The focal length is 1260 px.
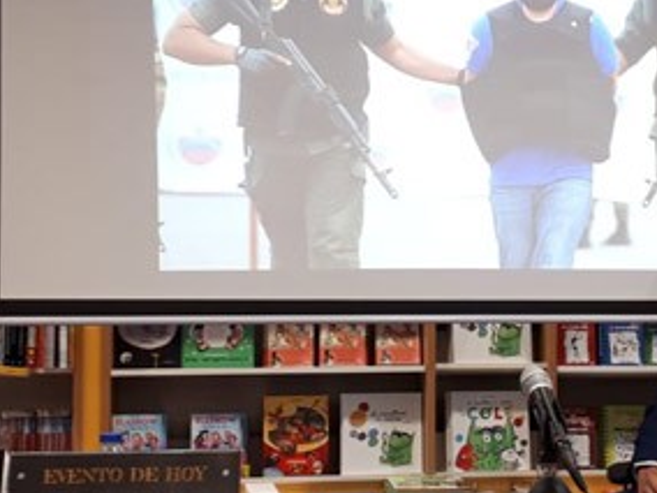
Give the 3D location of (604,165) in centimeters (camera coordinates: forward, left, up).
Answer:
(309, -69, 20)

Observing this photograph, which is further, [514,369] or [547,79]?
[514,369]

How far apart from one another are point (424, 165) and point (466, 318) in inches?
15.3

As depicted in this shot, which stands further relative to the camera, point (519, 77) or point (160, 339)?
point (160, 339)

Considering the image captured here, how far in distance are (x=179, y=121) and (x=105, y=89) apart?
0.19m

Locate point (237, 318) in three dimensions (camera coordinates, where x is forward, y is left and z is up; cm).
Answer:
(303, 22, -17)

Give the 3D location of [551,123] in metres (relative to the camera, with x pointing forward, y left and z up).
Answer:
(3.07, -0.55, 0.30)

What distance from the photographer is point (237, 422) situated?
183 inches

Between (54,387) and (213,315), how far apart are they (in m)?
2.00

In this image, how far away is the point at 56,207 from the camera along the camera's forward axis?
118 inches

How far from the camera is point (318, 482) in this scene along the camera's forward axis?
14.9 feet

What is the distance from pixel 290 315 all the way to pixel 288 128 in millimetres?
449

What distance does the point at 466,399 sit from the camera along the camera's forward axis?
464cm

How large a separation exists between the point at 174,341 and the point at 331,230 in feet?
5.24

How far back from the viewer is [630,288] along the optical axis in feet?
10.3

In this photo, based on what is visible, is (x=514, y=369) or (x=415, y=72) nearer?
(x=415, y=72)

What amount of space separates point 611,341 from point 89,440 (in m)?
1.92

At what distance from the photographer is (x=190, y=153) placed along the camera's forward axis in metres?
3.01

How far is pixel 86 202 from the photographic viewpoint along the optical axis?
118 inches

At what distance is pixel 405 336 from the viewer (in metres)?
4.55

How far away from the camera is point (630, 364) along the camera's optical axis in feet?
15.1
